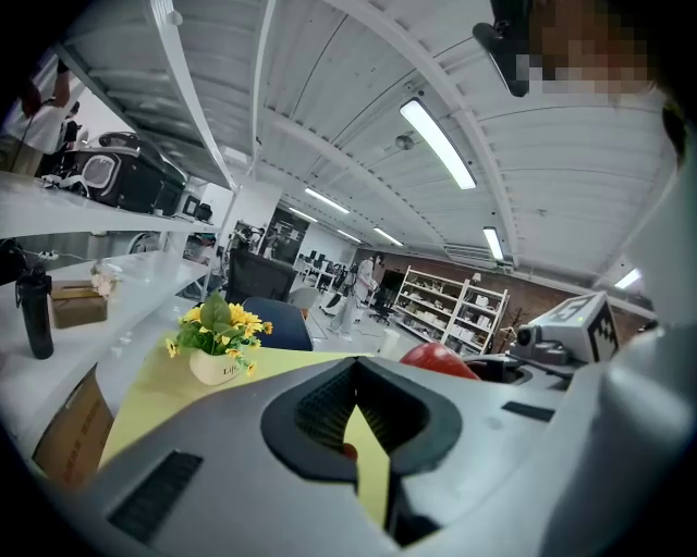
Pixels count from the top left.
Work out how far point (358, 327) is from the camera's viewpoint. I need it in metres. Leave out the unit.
3.52

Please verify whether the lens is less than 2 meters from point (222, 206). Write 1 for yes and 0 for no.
0

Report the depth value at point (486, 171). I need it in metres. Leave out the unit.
1.29

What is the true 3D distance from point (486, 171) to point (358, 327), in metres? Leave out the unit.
3.42

